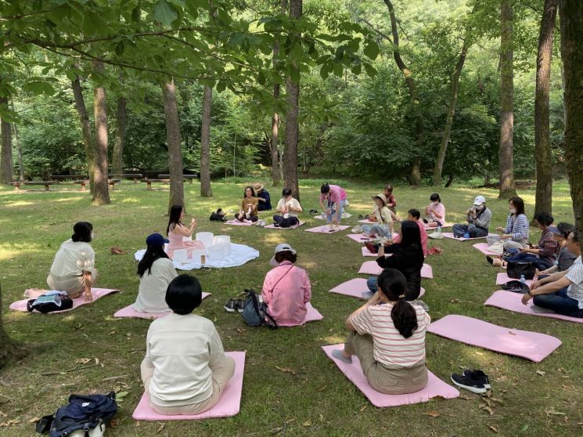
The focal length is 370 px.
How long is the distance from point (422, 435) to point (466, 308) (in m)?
2.69

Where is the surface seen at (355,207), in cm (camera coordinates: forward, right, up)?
(1381, 237, 39)

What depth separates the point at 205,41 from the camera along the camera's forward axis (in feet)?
12.6

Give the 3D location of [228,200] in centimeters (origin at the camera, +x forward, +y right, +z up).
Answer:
(1492, -250, 70)

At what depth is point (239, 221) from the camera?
10.7 metres

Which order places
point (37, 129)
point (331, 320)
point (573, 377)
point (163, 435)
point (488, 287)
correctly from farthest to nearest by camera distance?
point (37, 129), point (488, 287), point (331, 320), point (573, 377), point (163, 435)

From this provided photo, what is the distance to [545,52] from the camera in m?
9.34

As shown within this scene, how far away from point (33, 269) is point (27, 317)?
2.31 metres

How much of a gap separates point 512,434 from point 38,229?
1066 cm

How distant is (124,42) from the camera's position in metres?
2.89

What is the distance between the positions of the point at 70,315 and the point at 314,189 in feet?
54.1

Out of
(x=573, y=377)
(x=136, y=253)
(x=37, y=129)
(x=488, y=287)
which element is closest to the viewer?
(x=573, y=377)

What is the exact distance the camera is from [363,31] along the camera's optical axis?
2750mm

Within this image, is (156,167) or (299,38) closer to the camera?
(299,38)

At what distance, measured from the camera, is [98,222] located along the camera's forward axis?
410 inches

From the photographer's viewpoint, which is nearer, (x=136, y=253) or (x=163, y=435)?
(x=163, y=435)

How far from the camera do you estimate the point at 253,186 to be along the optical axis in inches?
479

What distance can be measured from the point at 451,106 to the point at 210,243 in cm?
1850

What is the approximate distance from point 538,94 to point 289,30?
9280 millimetres

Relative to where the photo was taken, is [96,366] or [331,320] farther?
[331,320]

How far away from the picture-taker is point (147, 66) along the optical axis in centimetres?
408

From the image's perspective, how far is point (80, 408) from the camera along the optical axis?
8.77 feet

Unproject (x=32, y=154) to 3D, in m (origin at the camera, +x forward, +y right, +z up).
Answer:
(28.12, -19.51, 4.80)
